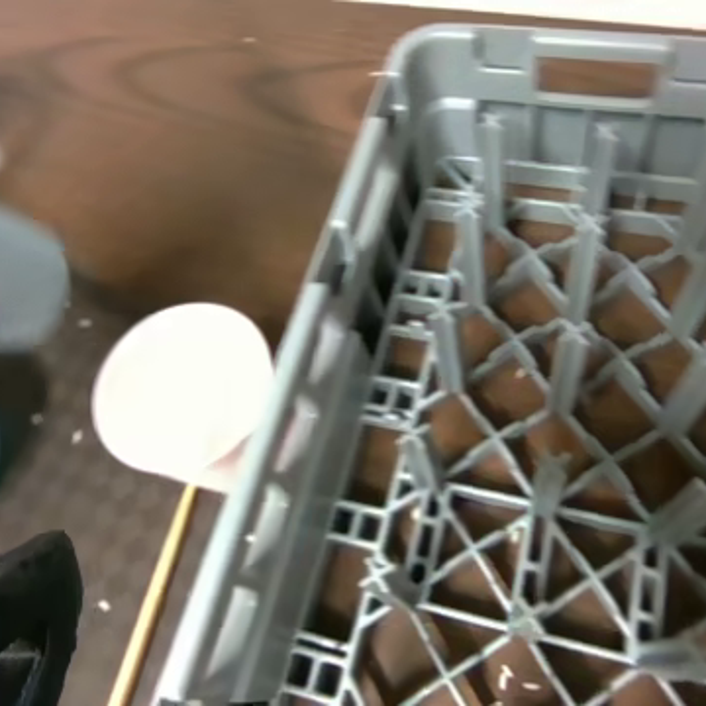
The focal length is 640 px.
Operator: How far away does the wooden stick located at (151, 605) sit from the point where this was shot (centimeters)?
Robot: By my estimate, the wooden stick located at (151, 605) is 30.7 centimetres from the camera.
